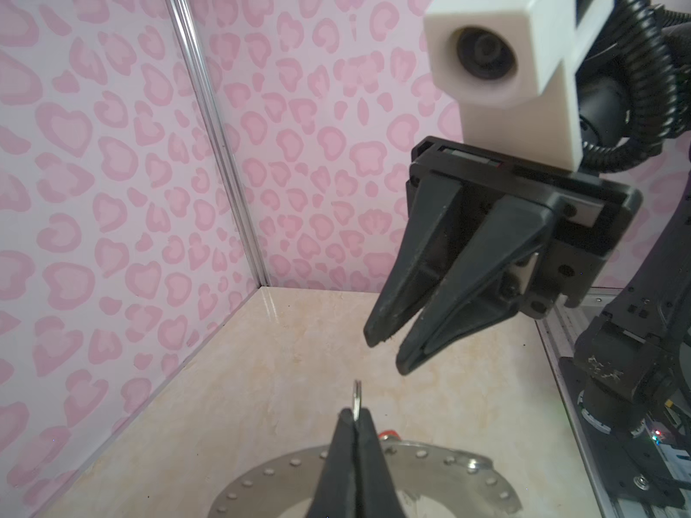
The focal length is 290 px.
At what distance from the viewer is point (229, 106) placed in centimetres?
72.2

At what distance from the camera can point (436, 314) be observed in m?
0.115

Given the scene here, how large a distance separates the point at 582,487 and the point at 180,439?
57.5cm

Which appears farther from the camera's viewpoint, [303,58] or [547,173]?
[303,58]

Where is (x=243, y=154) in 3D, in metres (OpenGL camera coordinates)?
(-0.268, 0.257, -0.768)

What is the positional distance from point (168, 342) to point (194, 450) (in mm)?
257

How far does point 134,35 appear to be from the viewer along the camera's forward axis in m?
0.572

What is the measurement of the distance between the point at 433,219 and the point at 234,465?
0.473m

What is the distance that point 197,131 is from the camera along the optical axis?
709mm

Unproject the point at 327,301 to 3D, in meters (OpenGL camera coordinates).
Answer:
(-0.047, -0.103, -0.756)

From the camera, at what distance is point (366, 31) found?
1.887 ft

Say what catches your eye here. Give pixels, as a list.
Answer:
- red tag (388, 435)

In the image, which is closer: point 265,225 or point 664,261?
point 664,261

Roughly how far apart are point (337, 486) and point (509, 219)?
0.105m

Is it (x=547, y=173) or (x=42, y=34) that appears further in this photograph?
(x=42, y=34)

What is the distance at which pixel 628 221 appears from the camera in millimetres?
107

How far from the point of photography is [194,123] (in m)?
0.699

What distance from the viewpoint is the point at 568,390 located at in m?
0.438
